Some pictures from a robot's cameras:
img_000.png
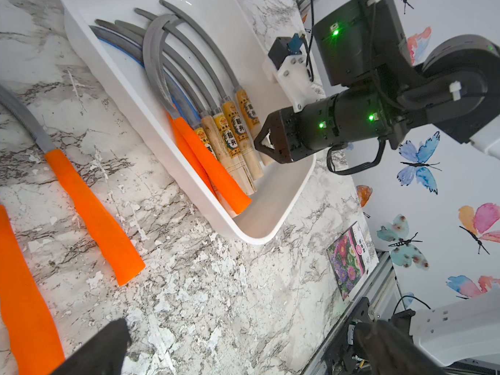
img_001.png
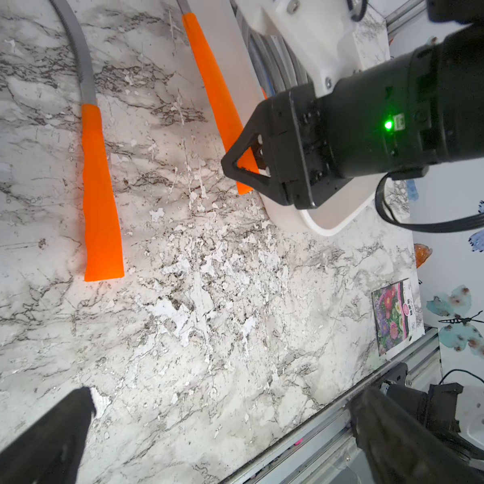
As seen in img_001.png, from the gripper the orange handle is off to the left.
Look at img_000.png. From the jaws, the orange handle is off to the left as seen in the photo.
